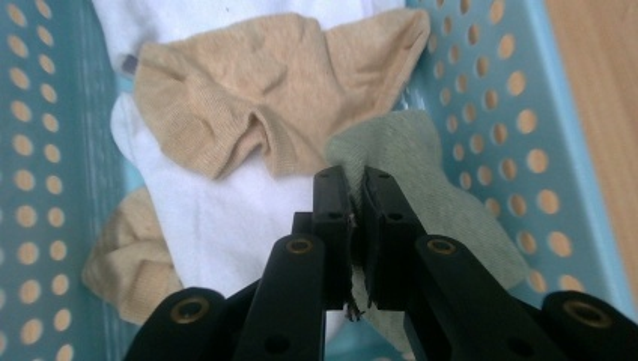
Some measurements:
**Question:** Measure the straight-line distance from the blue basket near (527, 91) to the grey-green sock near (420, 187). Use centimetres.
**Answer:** 5.1 cm

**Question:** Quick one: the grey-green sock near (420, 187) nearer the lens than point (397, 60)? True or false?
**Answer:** True

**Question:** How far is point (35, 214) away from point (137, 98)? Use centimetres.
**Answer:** 6.6 cm

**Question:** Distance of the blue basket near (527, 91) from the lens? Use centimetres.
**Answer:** 11.6 cm

